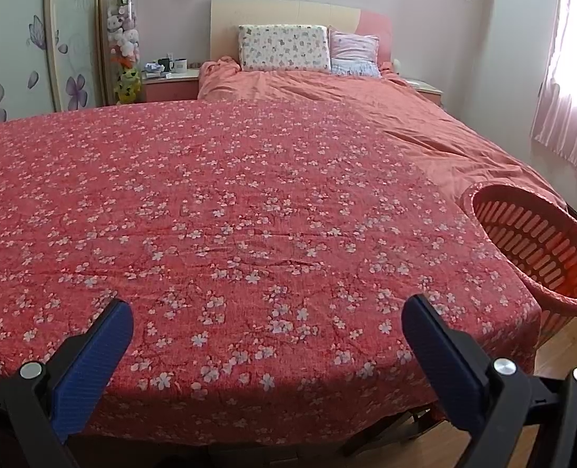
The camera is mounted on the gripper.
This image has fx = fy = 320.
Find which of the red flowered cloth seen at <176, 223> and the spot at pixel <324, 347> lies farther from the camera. That's the red flowered cloth seen at <176, 223>.
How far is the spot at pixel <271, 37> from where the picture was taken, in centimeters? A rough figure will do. I'd estimate 206 centimeters.
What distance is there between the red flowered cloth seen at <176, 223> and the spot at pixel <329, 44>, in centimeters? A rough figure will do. I'd say 244 centimeters.
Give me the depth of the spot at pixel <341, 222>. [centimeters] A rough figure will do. 33 centimeters, roughly.
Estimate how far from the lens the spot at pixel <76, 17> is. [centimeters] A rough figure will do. The camera is 143 centimeters from the spot at pixel <76, 17>.
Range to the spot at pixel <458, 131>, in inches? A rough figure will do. Looks like 60 inches.
